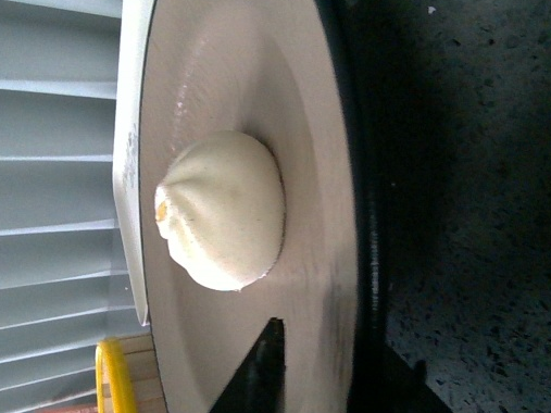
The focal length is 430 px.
Question: Could you estimate how far the bun at (221, 212) is from the camera?
A. 11.6in
B. 5.4in
Answer: B

Question: Quick sanity check: the point at (237, 377) more than 2in out from the camera?
A. Yes
B. No
Answer: A

Question: How far does the point at (311, 284) lie from the point of view of this shot?
A. 2.9in
B. 5.5in
Answer: B

Question: Would the point at (514, 67) be more than 8.8in from the camera in this shot?
A. No
B. Yes
Answer: A

Question: I'd like to know which is nearer the camera: the point at (438, 383) or the point at (66, 239).
A. the point at (438, 383)
B. the point at (66, 239)
Answer: A

